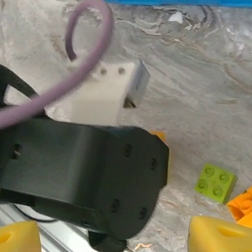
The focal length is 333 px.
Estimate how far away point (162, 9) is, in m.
0.47
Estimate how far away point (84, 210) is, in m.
0.16
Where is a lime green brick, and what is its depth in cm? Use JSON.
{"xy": [214, 182], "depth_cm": 33.1}
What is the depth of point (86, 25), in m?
0.54
